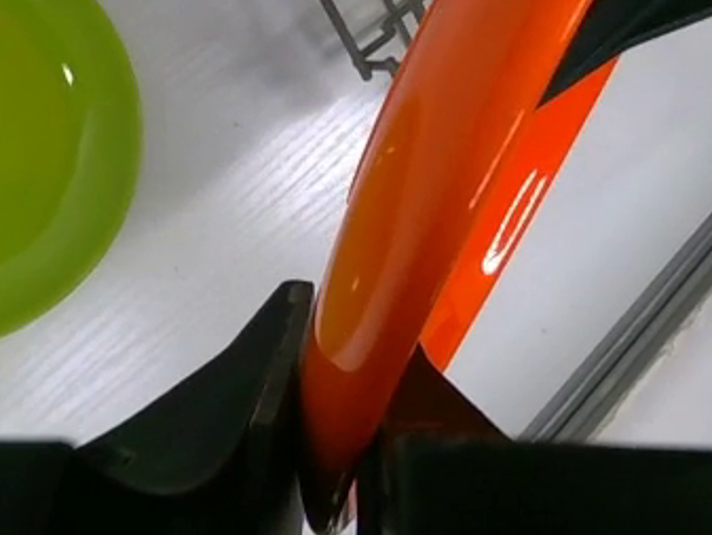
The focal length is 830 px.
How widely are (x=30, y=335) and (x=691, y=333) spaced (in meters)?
0.42

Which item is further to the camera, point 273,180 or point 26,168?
point 273,180

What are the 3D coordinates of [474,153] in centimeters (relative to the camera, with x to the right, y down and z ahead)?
(1.1, -1.1, 7.7)

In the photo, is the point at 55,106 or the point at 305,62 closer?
the point at 55,106

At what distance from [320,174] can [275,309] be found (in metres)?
0.25

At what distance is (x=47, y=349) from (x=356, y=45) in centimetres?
18.1

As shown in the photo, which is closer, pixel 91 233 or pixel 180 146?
pixel 91 233

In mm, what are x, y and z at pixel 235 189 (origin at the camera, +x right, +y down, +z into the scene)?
(-52, -34, 356)

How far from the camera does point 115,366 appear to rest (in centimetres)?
34.4

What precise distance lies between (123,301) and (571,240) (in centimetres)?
26.5

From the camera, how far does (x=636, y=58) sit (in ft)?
1.57

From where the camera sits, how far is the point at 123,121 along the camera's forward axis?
1.002 feet

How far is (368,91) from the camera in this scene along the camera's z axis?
38.3 centimetres

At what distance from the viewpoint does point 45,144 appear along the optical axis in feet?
0.98

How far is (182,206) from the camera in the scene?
13.55 inches

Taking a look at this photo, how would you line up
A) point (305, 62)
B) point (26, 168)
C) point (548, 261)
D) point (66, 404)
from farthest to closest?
point (548, 261), point (305, 62), point (66, 404), point (26, 168)

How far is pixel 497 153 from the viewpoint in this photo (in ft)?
0.25

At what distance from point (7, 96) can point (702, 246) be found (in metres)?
0.45

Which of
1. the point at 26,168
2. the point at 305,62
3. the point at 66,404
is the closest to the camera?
the point at 26,168

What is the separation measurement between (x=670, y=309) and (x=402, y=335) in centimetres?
50.4

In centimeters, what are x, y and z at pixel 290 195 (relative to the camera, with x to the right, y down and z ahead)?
(-2.9, -3.3, 37.2)

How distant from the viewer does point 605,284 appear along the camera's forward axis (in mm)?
509

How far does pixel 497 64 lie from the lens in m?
0.08
